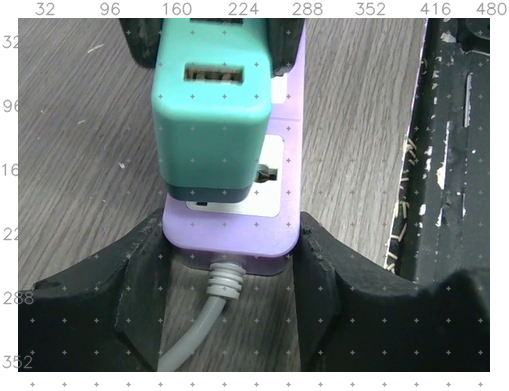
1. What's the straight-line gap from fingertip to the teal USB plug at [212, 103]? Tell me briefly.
The fingertips are 8.6 cm from the teal USB plug at [212, 103].
